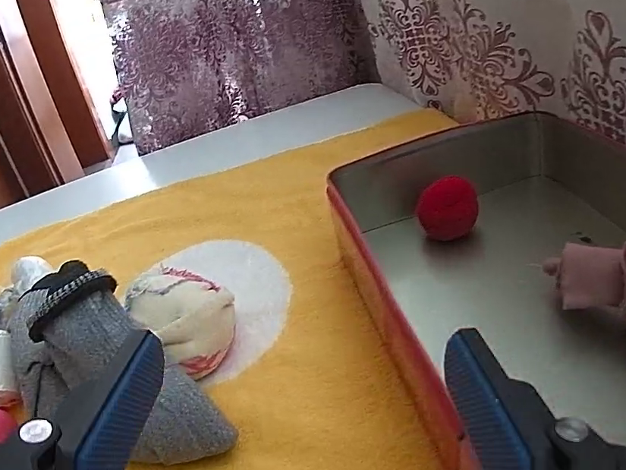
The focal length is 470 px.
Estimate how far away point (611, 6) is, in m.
0.188
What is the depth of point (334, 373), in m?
0.231
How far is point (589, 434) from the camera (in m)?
0.067
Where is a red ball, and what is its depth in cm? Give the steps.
Pixel: (447, 209)
Opposite edges: (417, 220), (478, 199)
Apparent span = √((478 − 417)² + (220 − 199)²) = 65 px
Real span ≈ 4.1 cm
Depth = focal length × real span / apparent span = 470 × 4.1 / 65 = 29.6 cm
